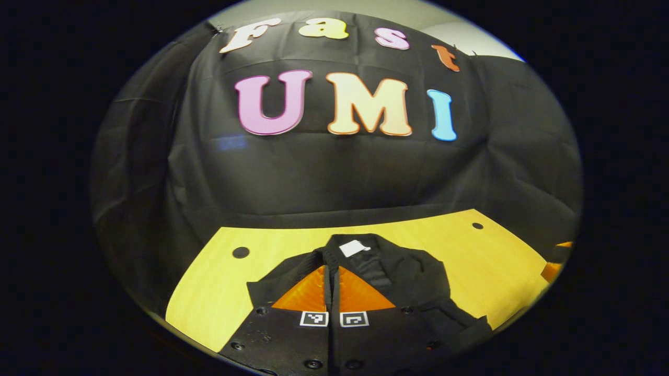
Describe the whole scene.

A round fisheye view shows a black garment with an orange lining lying on a light yellow wooden table. Behind it hangs a black cloth with colorful letters spelling "Fast UMI". Two square black-and-white markers are visible near the bottom of the view.

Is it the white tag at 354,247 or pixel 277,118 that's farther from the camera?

pixel 277,118

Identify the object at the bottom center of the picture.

It is a dark garment with buttons and an orange lining.

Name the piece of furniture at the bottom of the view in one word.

Table

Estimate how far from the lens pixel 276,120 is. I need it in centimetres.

52.8

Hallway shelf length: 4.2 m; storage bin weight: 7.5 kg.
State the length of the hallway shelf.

The hallway shelf is 4.2 m long.

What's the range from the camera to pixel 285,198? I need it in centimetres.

62.5

